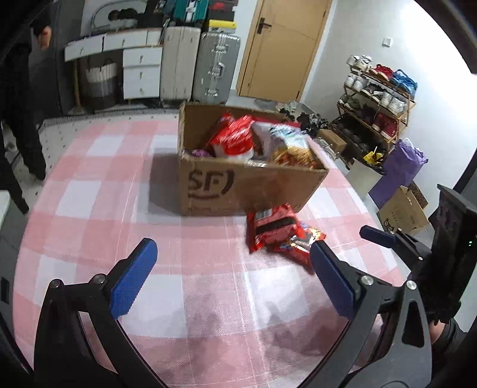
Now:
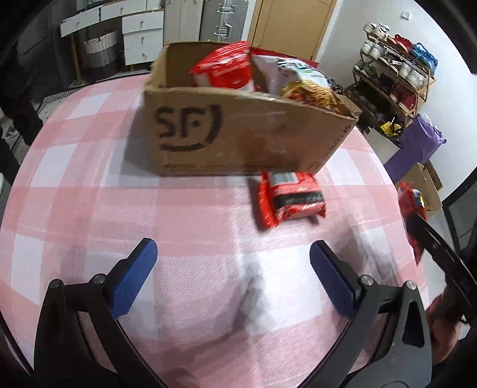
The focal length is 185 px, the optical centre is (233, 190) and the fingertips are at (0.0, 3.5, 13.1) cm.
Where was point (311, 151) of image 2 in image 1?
[294, 197]
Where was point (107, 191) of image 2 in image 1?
[138, 226]
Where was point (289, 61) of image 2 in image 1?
[278, 128]
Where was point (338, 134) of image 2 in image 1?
[314, 182]
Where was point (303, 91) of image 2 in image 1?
[288, 155]
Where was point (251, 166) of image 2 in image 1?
[251, 208]
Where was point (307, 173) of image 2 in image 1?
[292, 211]
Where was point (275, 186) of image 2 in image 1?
[268, 223]
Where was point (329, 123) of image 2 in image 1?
[306, 177]
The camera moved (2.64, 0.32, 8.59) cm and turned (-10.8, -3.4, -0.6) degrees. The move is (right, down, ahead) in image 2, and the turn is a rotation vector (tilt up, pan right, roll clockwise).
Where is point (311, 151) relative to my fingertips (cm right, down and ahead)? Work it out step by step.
In image 1: (294, 197)
Lens distortion: too large to triangulate
Estimated depth ≈ 21.5 cm
Right of the camera ≈ 9.7 cm
Down from the camera ≈ -4.8 cm
Offset = (right, down, depth) − fingertips = (9.7, -4.8, 21.5) − (0.0, 3.5, 13.1) = (9.7, -8.3, 8.4) cm
Between the fingers? no
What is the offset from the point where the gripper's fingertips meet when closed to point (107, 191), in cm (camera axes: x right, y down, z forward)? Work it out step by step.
In image 1: (138, 226)
Lens distortion: too large to triangulate
Estimated depth ≈ 20.8 cm
Right of the camera ≈ -17.1 cm
Down from the camera ≈ 0.1 cm
Offset = (right, down, depth) − fingertips = (-17.1, 0.1, 20.8) − (0.0, 3.5, 13.1) = (-17.1, -3.4, 7.7) cm
Between the fingers? no
